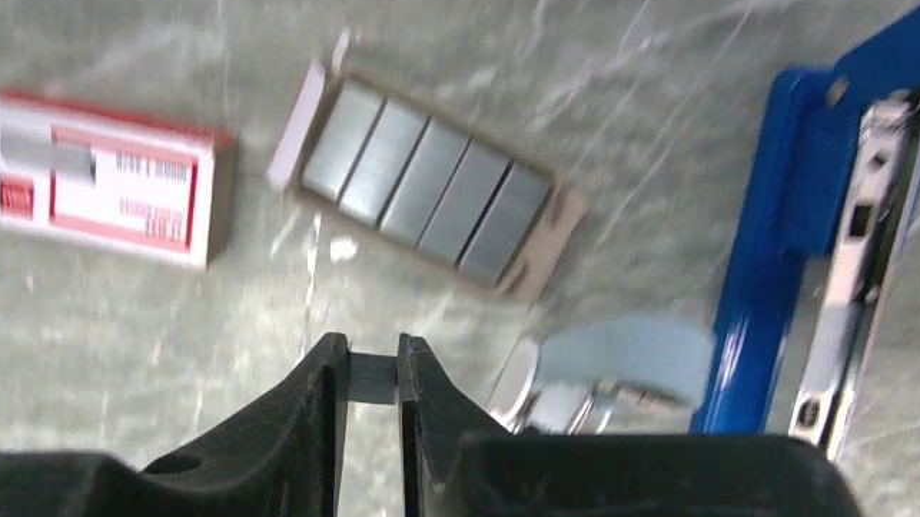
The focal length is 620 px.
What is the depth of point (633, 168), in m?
0.183
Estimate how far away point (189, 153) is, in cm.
17.3
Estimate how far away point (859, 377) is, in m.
0.167
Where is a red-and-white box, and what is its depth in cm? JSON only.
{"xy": [99, 176], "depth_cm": 17.6}
